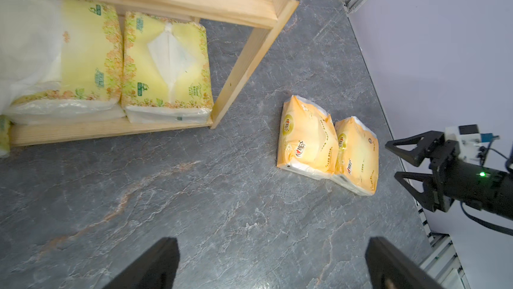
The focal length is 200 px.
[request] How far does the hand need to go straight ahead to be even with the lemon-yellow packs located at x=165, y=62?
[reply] about 18.6 cm
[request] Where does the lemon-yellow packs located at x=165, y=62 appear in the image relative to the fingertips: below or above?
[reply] above
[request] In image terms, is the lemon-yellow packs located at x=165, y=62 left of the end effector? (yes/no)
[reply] yes
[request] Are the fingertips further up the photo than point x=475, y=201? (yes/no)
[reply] no
